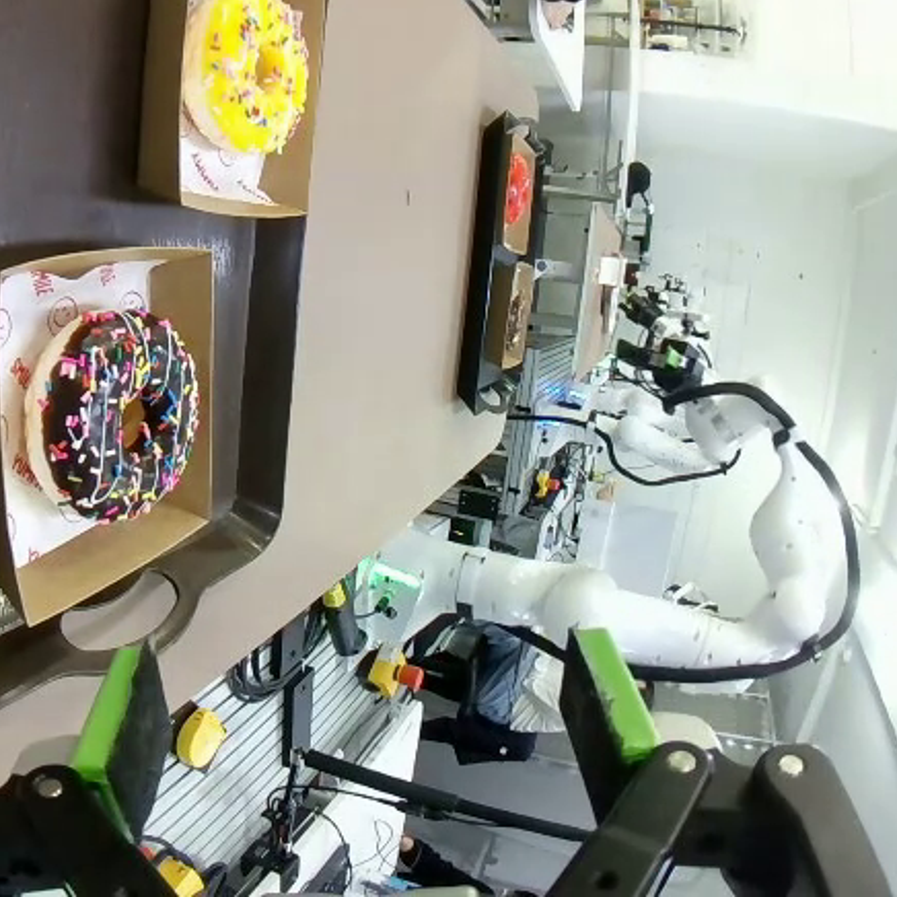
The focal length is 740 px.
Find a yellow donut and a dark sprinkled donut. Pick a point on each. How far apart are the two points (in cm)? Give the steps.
Yellow donut: pixel (247, 68), depth ≈ 33.7 cm
Dark sprinkled donut: pixel (112, 414), depth ≈ 29.5 cm
Offset in the image plane ≈ 17.6 cm
Depth offset = 33.7 − 29.5 = 4.2 cm
Straight-line distance = √(offset in the image plane² + depth offset²) = √(17.6² + 4.2²) = 18.1 cm
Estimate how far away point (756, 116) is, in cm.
397.5
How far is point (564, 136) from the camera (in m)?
4.339
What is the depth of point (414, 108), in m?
0.648
